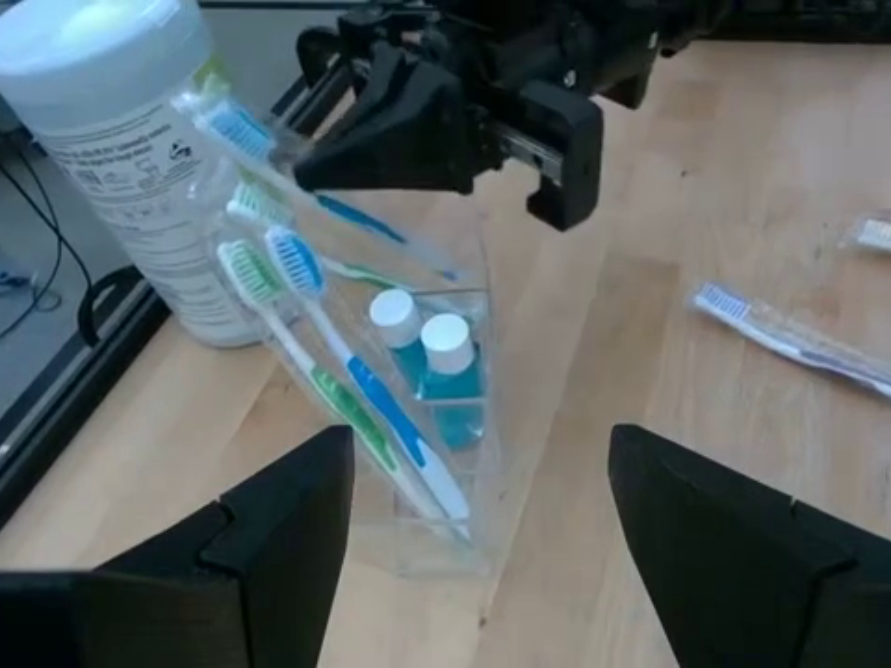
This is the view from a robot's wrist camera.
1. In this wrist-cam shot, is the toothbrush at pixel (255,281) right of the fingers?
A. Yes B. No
B.
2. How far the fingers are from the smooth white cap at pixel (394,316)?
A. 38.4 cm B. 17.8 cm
B.
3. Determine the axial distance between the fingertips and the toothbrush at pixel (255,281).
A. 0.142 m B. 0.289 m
A.
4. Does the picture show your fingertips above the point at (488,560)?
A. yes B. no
A.
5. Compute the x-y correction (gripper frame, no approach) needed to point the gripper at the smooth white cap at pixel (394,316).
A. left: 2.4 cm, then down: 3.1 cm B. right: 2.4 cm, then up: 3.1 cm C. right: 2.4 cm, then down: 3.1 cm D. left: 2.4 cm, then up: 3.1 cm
A.
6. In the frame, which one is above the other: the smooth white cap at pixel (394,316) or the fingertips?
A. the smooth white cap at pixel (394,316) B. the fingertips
A.
